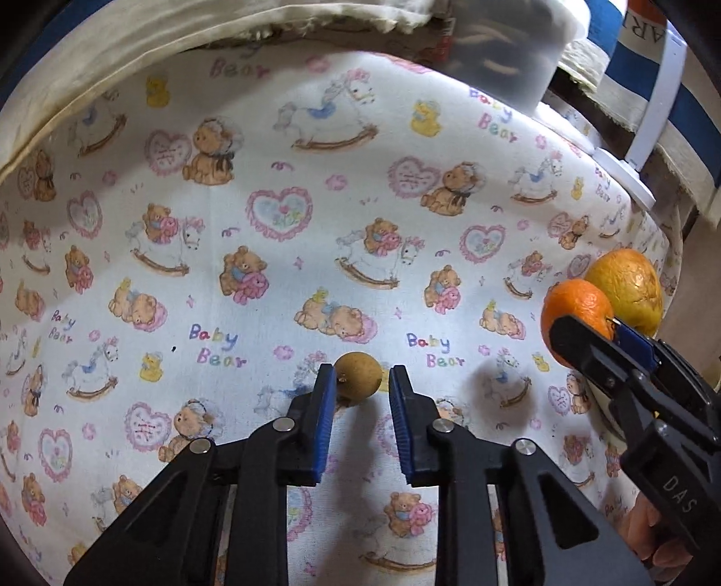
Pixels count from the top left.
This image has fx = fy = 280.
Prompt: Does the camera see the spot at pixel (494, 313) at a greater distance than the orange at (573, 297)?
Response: Yes

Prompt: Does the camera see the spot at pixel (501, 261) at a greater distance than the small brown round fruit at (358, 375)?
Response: Yes

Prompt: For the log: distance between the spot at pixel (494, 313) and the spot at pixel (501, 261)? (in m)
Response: 0.041

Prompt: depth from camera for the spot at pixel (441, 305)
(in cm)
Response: 18.9

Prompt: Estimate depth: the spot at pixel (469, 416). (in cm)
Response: 14.1

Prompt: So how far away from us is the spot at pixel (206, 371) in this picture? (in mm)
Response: 126

